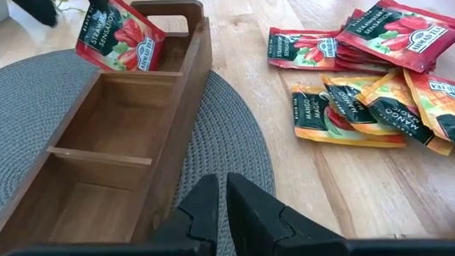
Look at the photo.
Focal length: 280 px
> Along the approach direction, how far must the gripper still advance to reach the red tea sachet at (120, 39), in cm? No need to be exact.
~14 centimeters.
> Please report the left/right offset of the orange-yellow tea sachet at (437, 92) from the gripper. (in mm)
Right by 169 millimeters.
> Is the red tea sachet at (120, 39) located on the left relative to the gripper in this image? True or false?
True.
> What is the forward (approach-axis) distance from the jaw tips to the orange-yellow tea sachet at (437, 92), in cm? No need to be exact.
~10 centimeters.
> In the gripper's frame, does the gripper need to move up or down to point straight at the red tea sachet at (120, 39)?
Up.
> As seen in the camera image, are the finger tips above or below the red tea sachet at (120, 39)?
Below.
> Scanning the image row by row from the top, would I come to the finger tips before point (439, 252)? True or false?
True.
